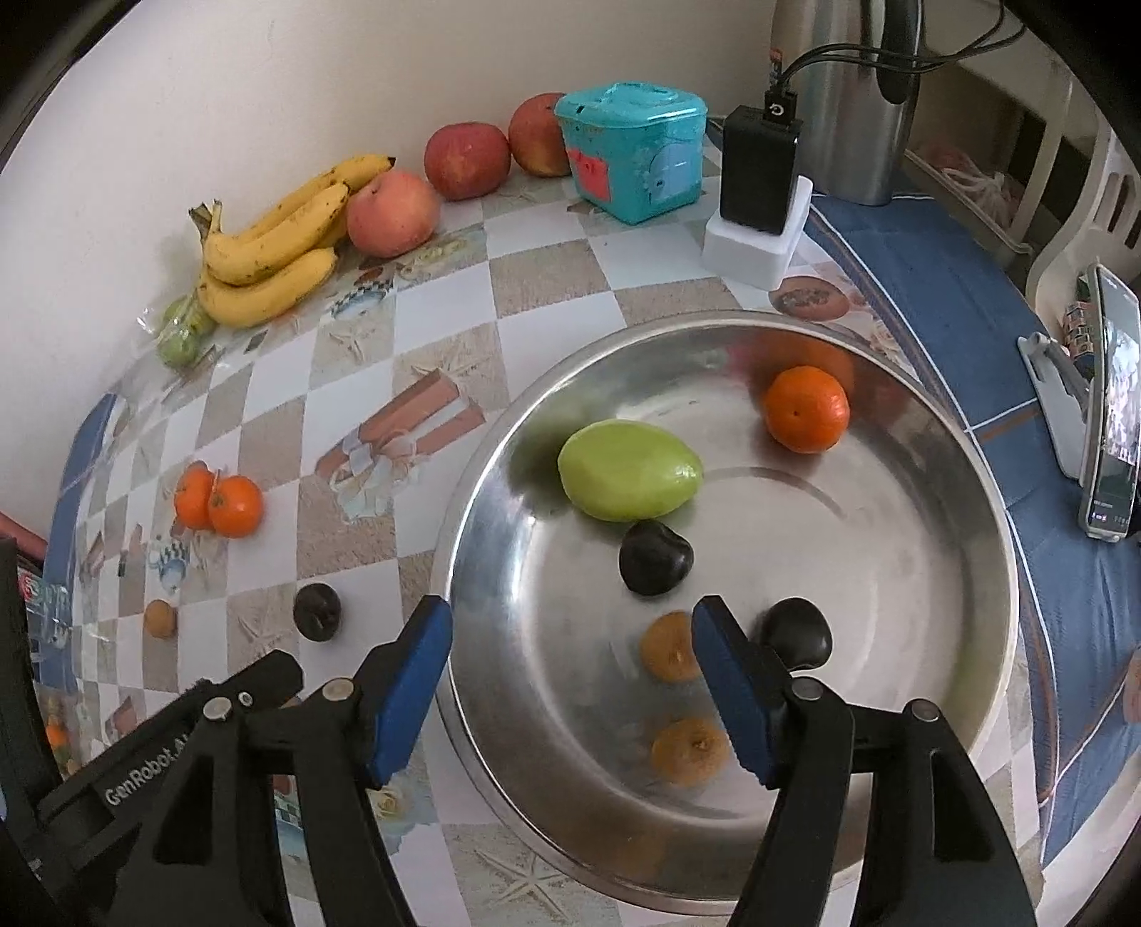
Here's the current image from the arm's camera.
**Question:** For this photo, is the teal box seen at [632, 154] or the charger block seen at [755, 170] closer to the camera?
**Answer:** Comparing the teal box seen at [632, 154] with the charger block seen at [755, 170], the nearer to the camera is the charger block.

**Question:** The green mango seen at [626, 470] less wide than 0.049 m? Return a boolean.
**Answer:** true

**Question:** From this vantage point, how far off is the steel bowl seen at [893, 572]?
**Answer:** The steel bowl seen at [893, 572] is at a depth of 14.7 cm.

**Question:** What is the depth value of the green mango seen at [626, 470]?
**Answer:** Relative to the camera, the green mango seen at [626, 470] sits at a depth of 15.2 cm.

